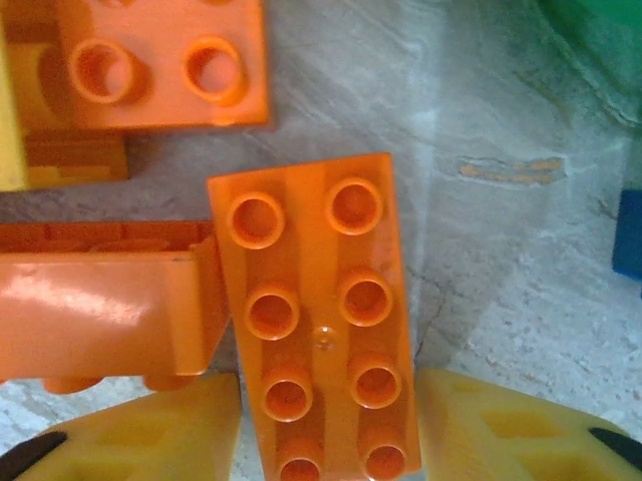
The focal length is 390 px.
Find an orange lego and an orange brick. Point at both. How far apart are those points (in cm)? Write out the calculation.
Orange lego: at (308, 234), depth ≈ 6.6 cm
Orange brick: at (152, 62), depth ≈ 6.0 cm
Offset in the image plane ≈ 3.5 cm
Depth offset = 6.6 − 6.0 = 0.6 cm
Total distance = √(offset in the image plane² + depth offset²) = √(3.5² + 0.6²) = 3.6 cm
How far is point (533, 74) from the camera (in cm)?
8.2
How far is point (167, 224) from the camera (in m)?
0.080
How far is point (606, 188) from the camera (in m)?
0.087
